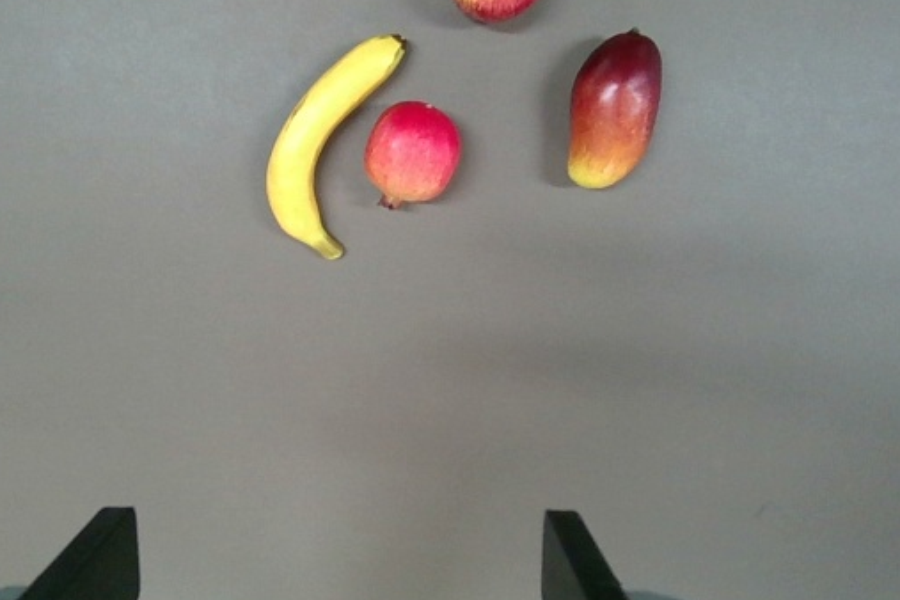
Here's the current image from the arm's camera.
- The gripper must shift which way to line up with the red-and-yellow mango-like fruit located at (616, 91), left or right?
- Right
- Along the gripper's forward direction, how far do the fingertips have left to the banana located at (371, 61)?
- 399 millimetres
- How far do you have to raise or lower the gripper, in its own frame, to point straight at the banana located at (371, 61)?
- Up by 206 millimetres
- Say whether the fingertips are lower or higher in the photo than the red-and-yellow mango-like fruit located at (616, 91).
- Lower
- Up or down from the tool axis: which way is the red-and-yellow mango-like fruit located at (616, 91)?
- Up
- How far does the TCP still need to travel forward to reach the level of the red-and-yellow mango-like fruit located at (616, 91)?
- 369 millimetres
